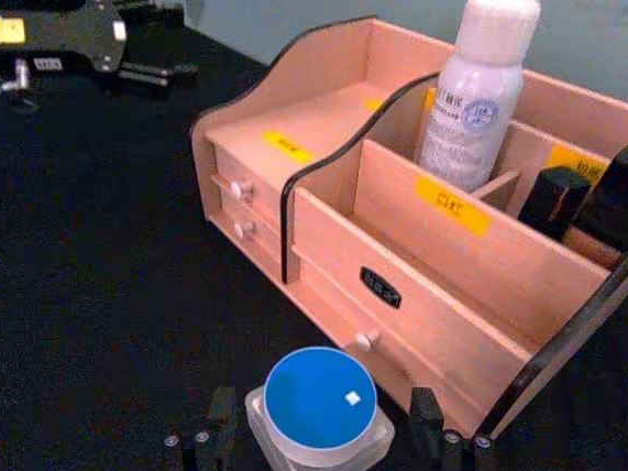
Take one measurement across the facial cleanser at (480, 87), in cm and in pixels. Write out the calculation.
Physical span ≈ 4.2 cm
Edge pixels: (440, 74), (516, 100)
Apparent span = √((516 - 440)² + (100 - 74)²) = 80 px
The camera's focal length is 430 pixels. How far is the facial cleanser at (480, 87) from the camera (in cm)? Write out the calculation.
Depth = focal length · physical span / apparent span = 430 · 4.2 / 80 = 22.6 cm
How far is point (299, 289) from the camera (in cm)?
31.9
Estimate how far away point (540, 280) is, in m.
0.220
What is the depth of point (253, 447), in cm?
24.3
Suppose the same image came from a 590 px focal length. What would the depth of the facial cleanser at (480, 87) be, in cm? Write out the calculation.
Depth = focal length · physical span / apparent span = 590 · 4.2 / 80 = 31.0 cm
